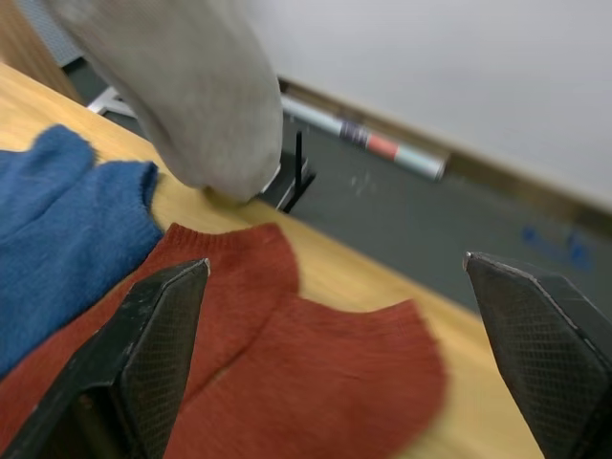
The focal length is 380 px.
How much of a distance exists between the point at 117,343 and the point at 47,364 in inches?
7.03

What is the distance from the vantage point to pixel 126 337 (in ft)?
0.212

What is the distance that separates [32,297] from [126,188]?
9.3 centimetres

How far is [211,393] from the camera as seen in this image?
7.53 inches

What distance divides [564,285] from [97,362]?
0.285 feet

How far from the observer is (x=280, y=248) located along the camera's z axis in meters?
0.240

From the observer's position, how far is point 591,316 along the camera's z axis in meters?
0.065

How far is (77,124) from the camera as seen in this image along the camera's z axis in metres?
0.333

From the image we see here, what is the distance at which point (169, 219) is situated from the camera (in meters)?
0.261

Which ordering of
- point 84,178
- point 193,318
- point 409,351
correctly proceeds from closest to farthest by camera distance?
point 193,318, point 409,351, point 84,178

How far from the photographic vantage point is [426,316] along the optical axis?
210mm

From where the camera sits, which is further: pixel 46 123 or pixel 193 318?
pixel 46 123

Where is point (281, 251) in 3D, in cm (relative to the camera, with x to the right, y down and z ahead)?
(-1.6, 1.6, 23.9)

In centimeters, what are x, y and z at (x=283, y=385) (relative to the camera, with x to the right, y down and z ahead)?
(-1.2, 8.1, 19.1)

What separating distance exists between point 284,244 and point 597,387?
19.2cm

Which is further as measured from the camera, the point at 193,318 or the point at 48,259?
the point at 48,259

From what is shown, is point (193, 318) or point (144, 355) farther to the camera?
point (193, 318)

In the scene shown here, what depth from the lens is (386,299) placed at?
0.720 ft

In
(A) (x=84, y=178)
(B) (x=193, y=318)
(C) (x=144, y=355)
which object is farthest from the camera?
(A) (x=84, y=178)

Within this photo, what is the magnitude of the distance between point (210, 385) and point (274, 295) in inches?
2.38

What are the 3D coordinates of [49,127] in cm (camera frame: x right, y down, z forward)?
(-21.1, -8.2, 30.2)

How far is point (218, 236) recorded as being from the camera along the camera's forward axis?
24.0cm

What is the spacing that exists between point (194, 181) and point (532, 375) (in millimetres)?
215
